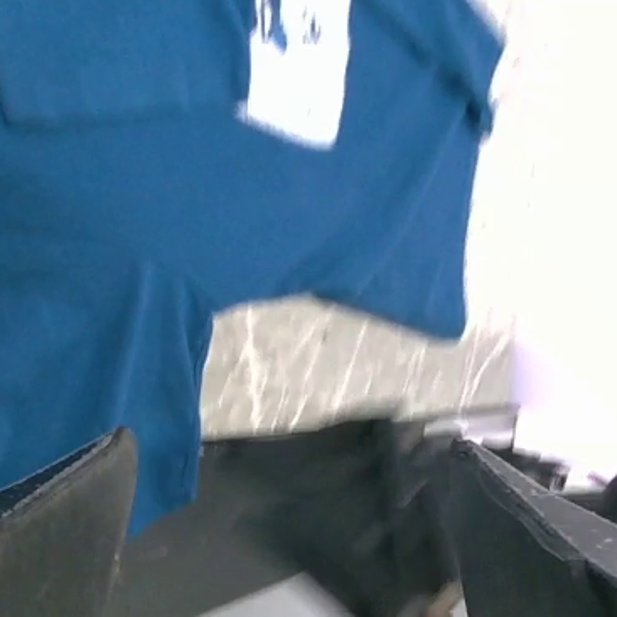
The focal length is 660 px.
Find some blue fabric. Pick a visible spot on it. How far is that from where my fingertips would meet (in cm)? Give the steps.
Where the fingertips would meet: pixel (290, 450), depth ≈ 14.9 cm
Blue fabric: pixel (42, 267), depth ≈ 32.0 cm
Forward = object depth - fingertip depth = 32.0 - 14.9 = 17.1 cm
Right of the fingertips ≈ -12.7 cm
Down from the fingertips ≈ -6.9 cm
Straight-line distance = √(forward² + right² + down²) = √(17.1² + (-12.7)² + (-6.9)²) = 22.4 cm
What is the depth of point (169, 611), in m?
0.420
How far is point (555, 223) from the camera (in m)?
0.858
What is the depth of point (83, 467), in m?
0.119
